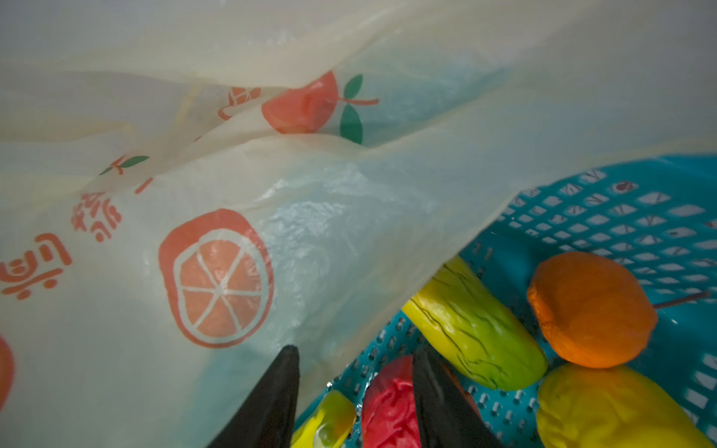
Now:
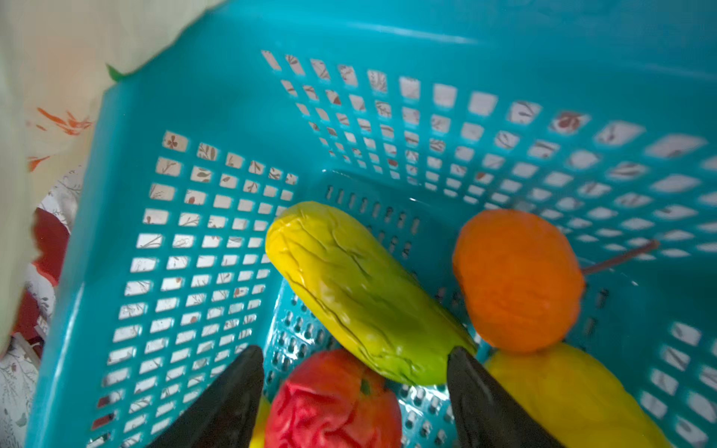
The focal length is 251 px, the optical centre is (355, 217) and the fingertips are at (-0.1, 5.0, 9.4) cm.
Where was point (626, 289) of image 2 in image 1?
[666, 325]
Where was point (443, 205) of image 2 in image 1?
[508, 235]
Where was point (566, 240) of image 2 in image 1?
[634, 282]
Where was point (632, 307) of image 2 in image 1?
[671, 339]
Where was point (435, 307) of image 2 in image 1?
[518, 325]
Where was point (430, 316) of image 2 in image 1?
[521, 334]
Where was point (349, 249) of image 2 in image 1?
[456, 271]
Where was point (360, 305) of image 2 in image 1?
[464, 320]
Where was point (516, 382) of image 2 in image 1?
[591, 392]
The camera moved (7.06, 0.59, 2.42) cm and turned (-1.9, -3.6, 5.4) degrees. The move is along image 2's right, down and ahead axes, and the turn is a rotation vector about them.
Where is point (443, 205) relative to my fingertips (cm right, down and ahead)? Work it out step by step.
Match in image 1: (508, 235)
Lens distortion: small
Corrected for the turn = (508, 235) rotated by (1.9, 3.6, -5.4) degrees = (531, 211)
Disparity in x = 531 - 443 = 88 px
Pixels from centre = 531 - 355 = 176 px
Depth = (focal length · move right - pixels from centre · move ahead) / disparity = (251 · 7.06 - 176 · 2.42) / 88 = (1772.06 - 425.92) / 88 = 1346.14 / 88 = 15.3 cm
Right of the camera = (x - centre x) · depth / focal length = (443 - 355) · 15.3 / 251 = 5.4 cm
Down from the camera = (y - centre y) · depth / focal length = (205 - 217) · 15.3 / 251 = -0.7 cm
Offset = (right, down, depth) - fingertips = (5.4, -0.7, 15.3) - (-0.1, 5.0, 9.4) = (5.5, -5.7, 5.9) cm
Between the fingers? no
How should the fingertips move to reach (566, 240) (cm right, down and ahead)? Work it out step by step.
Match in image 1: (634, 282)
Lens distortion: small
Corrected for the turn = (634, 282) rotated by (1.9, 3.6, -5.4) degrees = (675, 249)
Disparity in x = 675 - 566 = 109 px
Pixels from centre = 675 - 355 = 320 px
Depth = (focal length · move right - pixels from centre · move ahead) / disparity = (251 · 7.06 - 320 · 2.42) / 109 = (1772.06 - 774.4) / 109 = 997.66 / 109 = 9.2 cm
Right of the camera = (x - centre x) · depth / focal length = (566 - 355) · 9.2 / 251 = 7.7 cm
Down from the camera = (y - centre y) · depth / focal length = (240 - 217) · 9.2 / 251 = 0.8 cm
Offset = (right, down, depth) - fingertips = (7.7, 0.8, 9.2) - (-0.1, 5.0, 9.4) = (7.8, -4.2, -0.2) cm
Between the fingers? no
